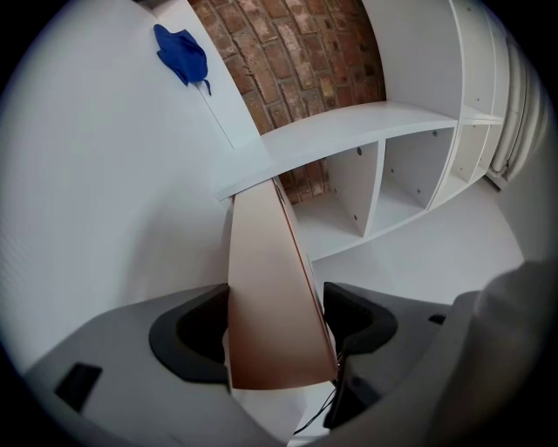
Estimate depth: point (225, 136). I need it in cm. The depth is 28.6 cm.
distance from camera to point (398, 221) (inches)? Its depth is about 11.6 in.
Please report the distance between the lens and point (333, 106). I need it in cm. It's 32.5 cm away.
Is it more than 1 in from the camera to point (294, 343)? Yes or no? yes
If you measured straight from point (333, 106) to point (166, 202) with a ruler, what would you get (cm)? My estimate is 50.3 cm.
